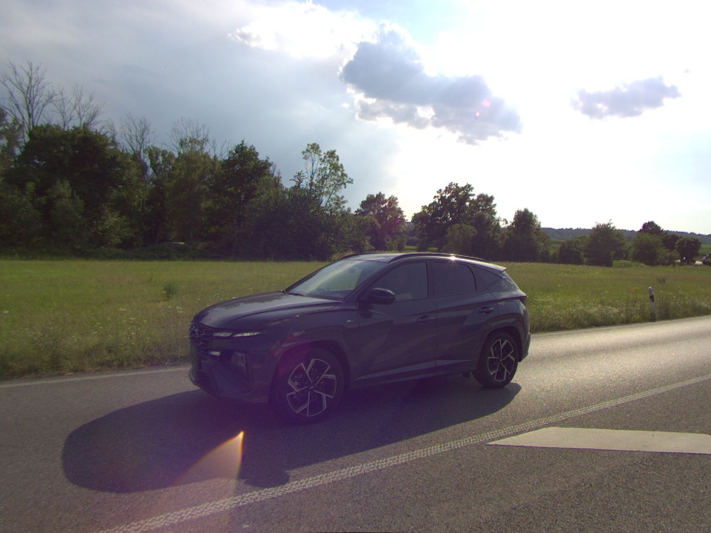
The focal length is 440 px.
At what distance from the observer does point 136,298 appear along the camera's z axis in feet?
39.4

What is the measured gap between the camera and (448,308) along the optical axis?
5.06m

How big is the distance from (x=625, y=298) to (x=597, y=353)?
10.7 meters

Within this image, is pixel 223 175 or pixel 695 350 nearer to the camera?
pixel 695 350

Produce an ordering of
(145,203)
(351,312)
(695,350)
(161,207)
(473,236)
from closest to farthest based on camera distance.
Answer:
(351,312) < (695,350) < (161,207) < (145,203) < (473,236)

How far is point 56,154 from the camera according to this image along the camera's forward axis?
136 ft

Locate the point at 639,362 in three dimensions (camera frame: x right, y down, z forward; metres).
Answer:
(4.52, 1.47, 6.88)

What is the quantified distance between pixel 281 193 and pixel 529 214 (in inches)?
1861

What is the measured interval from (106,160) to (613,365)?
48994mm

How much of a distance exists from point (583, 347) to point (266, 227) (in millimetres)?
41555

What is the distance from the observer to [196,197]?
4746cm

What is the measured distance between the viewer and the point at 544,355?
239 inches

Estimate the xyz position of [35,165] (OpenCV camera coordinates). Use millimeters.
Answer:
(-29311, -8911, 40640)

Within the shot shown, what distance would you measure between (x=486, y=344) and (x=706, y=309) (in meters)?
16.7

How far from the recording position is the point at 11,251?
34271mm

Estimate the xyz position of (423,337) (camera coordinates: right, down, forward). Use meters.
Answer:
(0.76, 0.76, 4.84)

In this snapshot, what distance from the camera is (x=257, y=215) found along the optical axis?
47548mm

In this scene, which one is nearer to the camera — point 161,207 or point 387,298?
point 387,298

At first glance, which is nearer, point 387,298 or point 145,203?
point 387,298

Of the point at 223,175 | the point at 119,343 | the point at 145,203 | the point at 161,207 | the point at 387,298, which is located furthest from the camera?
the point at 145,203

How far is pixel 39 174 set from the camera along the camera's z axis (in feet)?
132

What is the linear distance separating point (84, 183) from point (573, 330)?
46.4 m

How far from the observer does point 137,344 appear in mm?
6871
